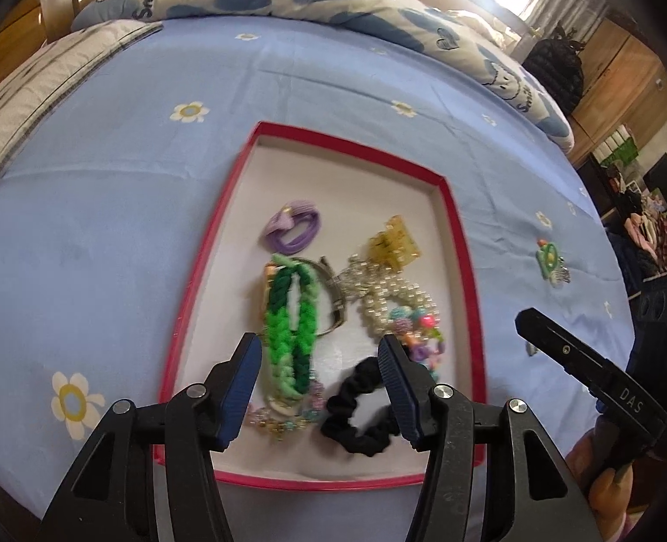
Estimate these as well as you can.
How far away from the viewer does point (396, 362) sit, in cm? About 9.7 cm.
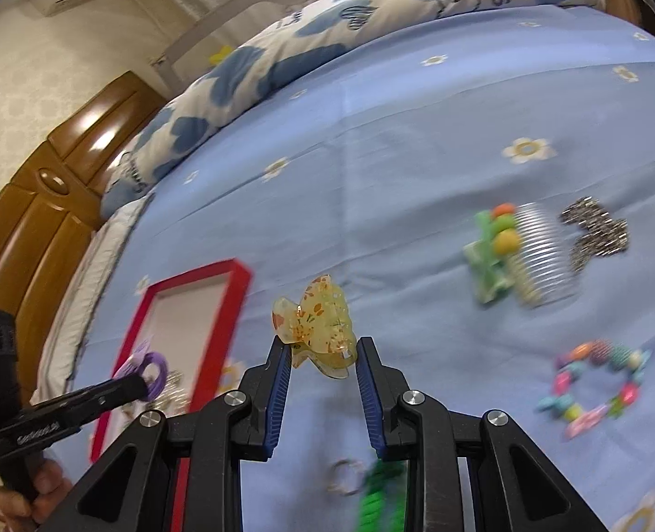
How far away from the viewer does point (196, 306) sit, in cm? About 31.7 cm.
